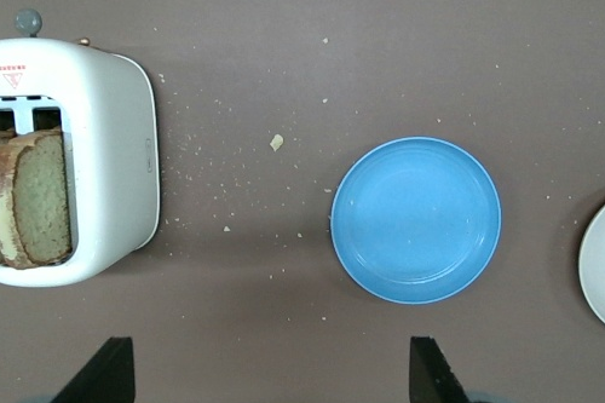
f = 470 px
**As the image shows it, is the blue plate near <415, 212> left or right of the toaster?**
right

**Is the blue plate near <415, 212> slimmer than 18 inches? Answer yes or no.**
yes

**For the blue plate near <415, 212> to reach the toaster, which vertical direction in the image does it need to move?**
up

